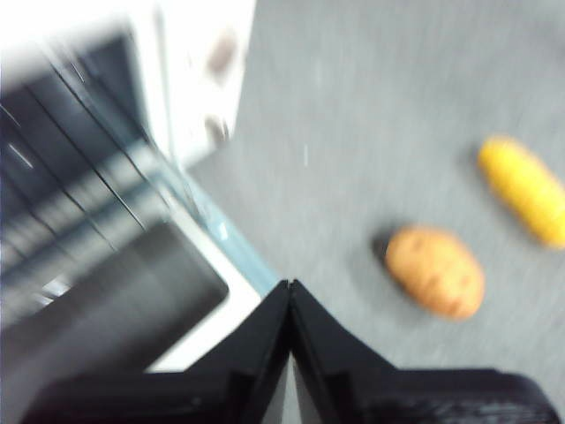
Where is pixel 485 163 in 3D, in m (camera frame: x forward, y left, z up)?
(0.450, -0.218, 0.054)

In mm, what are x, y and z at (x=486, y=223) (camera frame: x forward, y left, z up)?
(440, -215, -12)

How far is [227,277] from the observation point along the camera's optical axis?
1.041ft

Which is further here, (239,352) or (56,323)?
(56,323)

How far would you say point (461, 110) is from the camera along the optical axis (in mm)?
488

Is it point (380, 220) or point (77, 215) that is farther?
point (380, 220)

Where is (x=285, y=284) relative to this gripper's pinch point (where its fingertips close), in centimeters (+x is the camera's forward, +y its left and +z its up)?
(0.3, 0.2, 0.7)

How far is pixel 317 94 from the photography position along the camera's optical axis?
45.0cm

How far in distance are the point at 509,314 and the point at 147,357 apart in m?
0.347

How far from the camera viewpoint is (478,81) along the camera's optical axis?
511 mm

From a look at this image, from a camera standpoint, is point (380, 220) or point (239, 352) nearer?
point (239, 352)

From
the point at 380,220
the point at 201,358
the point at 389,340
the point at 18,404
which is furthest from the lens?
the point at 380,220

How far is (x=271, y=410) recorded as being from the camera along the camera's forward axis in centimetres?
9.1

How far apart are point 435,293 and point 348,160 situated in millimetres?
163

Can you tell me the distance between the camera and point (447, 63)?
50.9cm

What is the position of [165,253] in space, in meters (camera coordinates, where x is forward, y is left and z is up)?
(0.355, 0.110, -0.037)

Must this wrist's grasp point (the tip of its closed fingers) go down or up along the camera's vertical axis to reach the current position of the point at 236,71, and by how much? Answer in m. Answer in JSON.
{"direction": "up", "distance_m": 0.129}

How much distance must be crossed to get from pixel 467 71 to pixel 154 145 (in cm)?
40.6

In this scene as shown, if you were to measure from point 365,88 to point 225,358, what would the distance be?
434mm

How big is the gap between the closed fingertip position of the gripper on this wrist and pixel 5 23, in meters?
0.167

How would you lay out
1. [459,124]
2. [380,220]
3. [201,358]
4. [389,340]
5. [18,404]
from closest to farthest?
[201,358], [18,404], [389,340], [380,220], [459,124]

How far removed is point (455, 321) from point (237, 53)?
0.315 meters

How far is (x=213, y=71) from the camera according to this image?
0.263m

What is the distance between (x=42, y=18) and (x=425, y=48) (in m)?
0.456

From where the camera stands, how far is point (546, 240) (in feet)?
1.417

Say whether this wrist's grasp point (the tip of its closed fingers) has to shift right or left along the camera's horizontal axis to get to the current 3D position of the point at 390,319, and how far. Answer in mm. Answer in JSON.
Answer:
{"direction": "right", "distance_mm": 94}

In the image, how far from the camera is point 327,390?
6.9 centimetres
